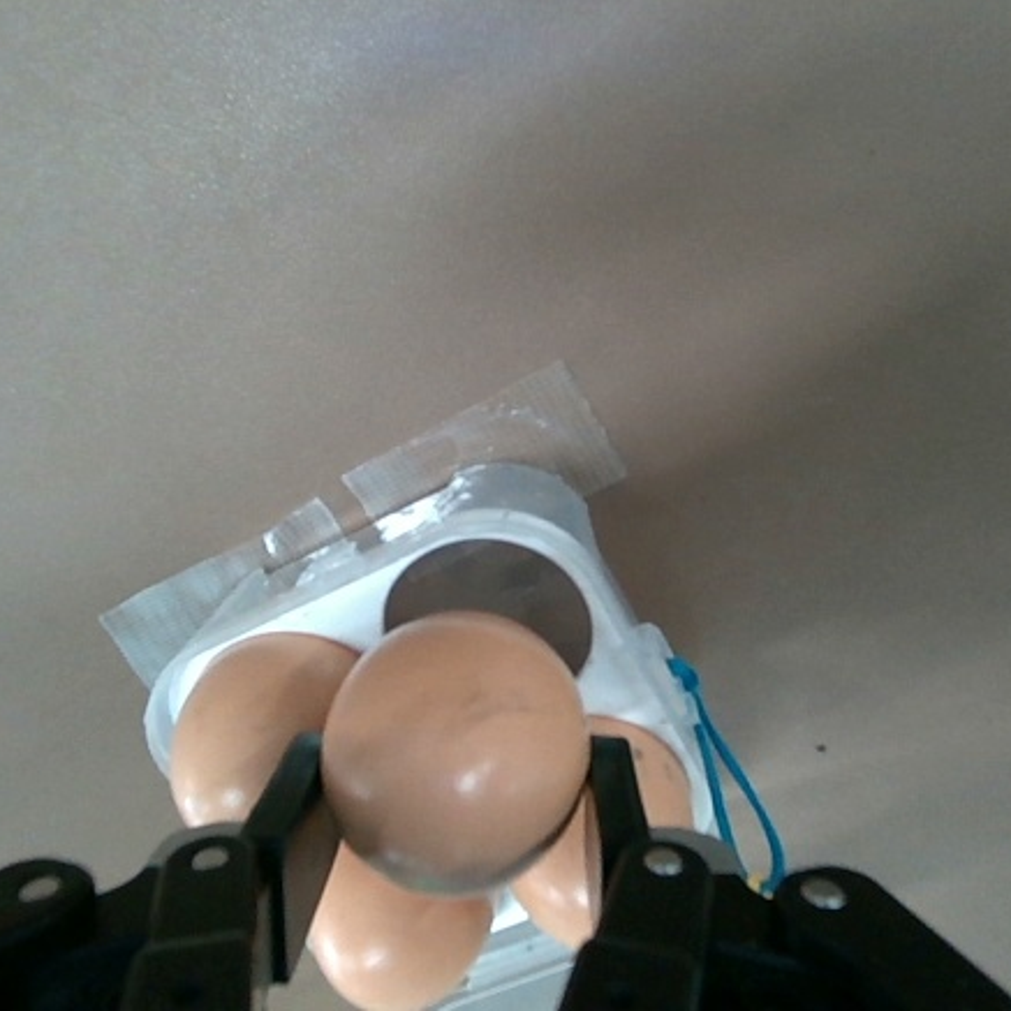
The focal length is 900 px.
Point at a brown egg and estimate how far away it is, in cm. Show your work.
Location: (269, 688)
Edge pixels: (176, 802), (314, 637)
Size in pixels = √((314 − 176)² + (802 − 637)²) = 215 px
Real size ≈ 4.0 cm
Depth = focal length × real size ÷ size in pixels = 900 × 4.0 ÷ 215 = 16.7 cm
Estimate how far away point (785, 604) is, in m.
0.213
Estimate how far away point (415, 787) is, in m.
0.133
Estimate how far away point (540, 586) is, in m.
0.177
